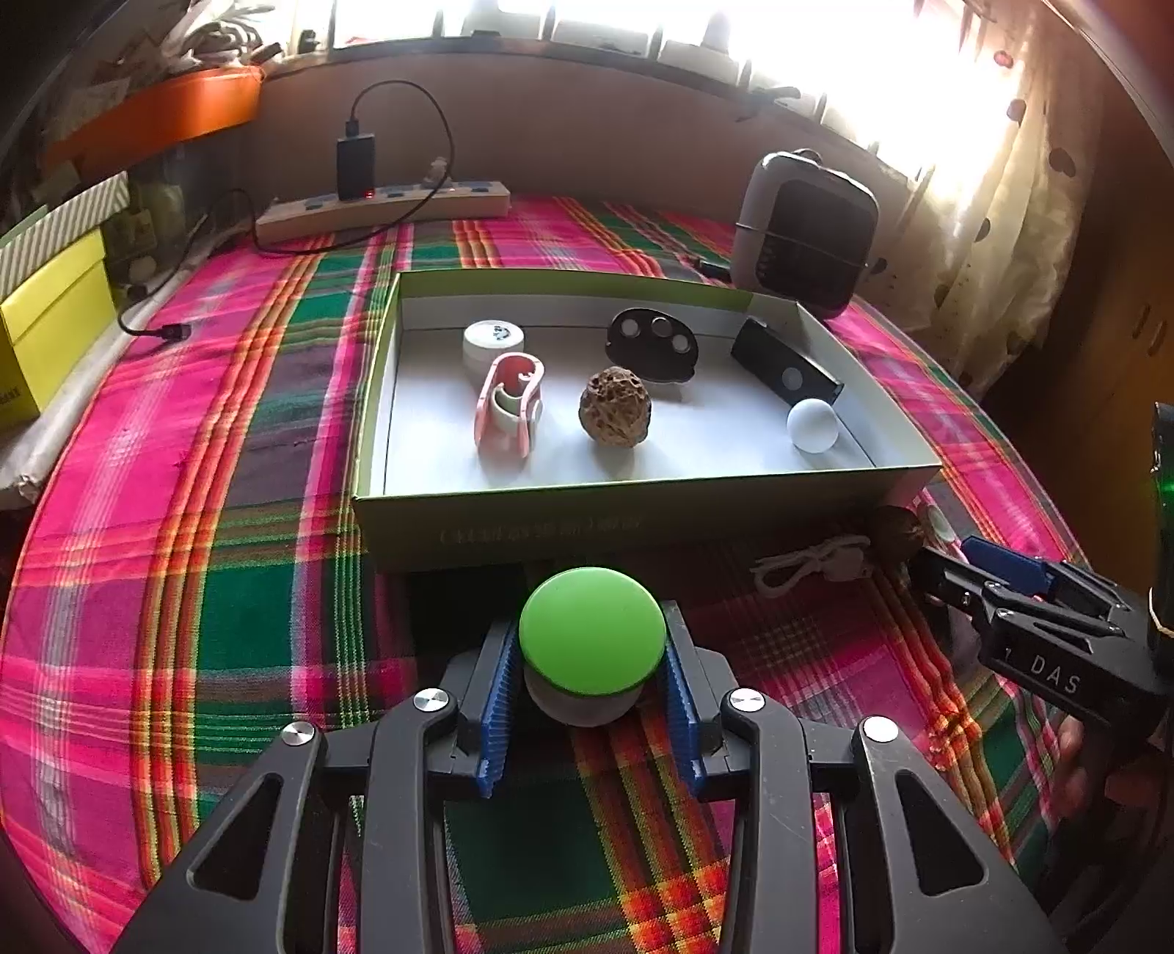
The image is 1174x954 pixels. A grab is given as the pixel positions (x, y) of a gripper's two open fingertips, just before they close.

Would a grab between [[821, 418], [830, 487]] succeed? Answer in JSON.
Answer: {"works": false, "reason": "blocked"}

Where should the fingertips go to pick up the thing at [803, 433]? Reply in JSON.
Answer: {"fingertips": [[753, 418], [853, 462]]}

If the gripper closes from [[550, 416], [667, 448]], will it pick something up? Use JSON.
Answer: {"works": true}

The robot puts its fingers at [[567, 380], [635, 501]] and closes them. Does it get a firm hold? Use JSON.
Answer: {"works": true}

